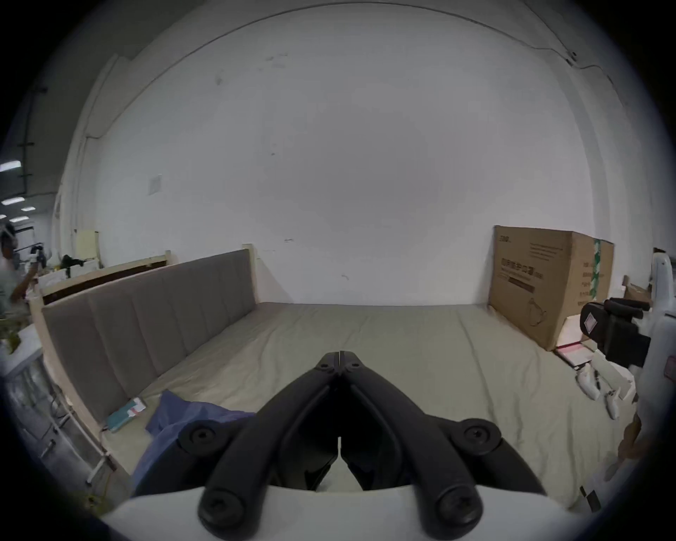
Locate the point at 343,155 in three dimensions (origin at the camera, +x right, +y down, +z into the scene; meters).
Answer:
(0.027, -0.653, 1.005)

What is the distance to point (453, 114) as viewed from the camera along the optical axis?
0.828 meters

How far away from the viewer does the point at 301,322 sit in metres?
0.949

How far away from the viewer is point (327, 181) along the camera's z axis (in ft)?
3.451

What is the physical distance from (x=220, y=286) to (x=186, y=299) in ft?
0.745

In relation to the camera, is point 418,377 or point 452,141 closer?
point 418,377

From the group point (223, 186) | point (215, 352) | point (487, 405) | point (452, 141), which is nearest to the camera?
point (487, 405)

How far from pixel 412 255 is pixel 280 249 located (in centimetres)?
77.9

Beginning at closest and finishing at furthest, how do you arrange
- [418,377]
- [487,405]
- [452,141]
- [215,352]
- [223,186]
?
[487,405]
[418,377]
[215,352]
[452,141]
[223,186]

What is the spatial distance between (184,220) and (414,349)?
5.736 ft

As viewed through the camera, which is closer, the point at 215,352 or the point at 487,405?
the point at 487,405

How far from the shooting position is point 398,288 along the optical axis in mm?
1125

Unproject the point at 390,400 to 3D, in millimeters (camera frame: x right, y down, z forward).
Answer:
(20, 49, 65)

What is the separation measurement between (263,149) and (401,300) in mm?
1262

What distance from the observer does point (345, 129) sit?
3.161 feet

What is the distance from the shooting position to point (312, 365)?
0.622m

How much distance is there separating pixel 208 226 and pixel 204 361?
101.5 cm

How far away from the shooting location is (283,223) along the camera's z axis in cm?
114.3

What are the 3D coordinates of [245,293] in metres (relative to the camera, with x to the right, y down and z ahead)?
(-0.538, 0.131, 1.085)

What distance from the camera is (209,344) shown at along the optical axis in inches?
27.80

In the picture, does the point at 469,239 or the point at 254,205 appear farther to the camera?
the point at 254,205

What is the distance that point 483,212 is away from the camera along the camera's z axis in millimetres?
949

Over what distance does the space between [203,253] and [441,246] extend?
5.283 ft
